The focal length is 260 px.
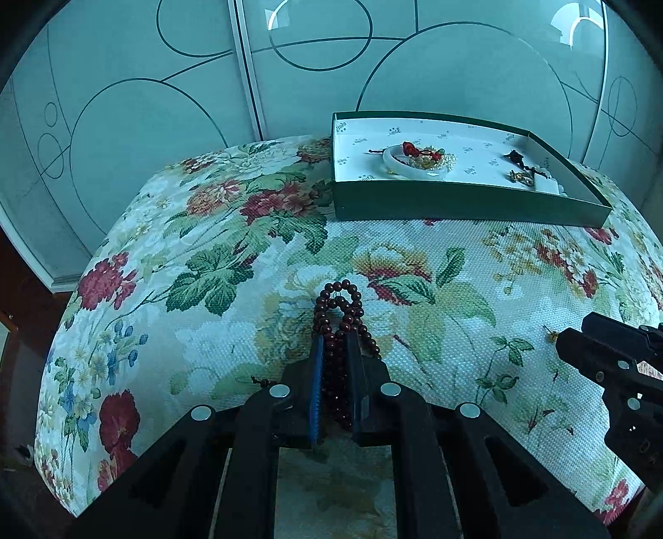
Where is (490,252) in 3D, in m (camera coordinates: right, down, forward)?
(0.121, -0.014, 0.169)

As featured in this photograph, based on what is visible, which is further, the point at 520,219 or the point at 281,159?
the point at 281,159

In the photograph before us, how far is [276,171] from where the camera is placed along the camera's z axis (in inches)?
10.78

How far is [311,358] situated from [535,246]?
205mm

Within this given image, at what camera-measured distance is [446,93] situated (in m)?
0.32

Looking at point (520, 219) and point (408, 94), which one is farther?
point (408, 94)

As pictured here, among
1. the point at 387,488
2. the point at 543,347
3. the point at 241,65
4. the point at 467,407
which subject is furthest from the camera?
the point at 241,65

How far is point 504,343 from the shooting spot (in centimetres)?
12.2

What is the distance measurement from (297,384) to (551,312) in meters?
0.17

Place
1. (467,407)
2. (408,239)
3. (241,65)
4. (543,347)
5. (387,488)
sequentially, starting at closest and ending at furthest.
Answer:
(467,407), (387,488), (543,347), (408,239), (241,65)

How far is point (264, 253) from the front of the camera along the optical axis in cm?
18.7

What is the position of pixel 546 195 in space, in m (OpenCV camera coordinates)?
(0.190, -0.068, 0.160)

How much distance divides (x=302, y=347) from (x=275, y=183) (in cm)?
18.3

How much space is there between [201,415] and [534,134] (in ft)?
1.66

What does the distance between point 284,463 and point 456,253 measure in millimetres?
172

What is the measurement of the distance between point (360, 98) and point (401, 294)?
1.127ft

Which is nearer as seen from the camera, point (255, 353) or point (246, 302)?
point (255, 353)

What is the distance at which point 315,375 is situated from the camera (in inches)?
3.30

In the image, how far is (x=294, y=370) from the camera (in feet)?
0.29

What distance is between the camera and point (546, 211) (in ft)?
0.57

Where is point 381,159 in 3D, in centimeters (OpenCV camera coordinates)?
(5.7, -12.5, 26.9)

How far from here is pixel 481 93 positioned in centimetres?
30.4

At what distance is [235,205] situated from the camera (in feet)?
0.78
